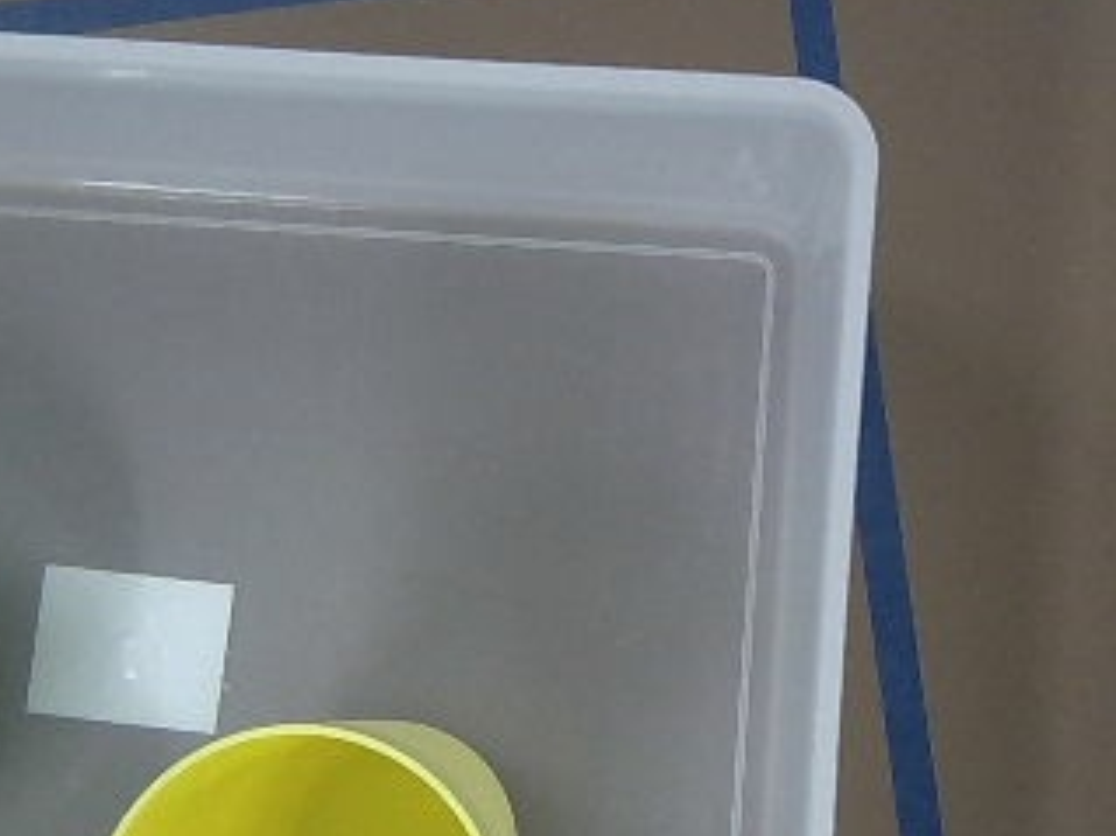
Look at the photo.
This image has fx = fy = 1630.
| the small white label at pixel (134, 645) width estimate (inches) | 2 |
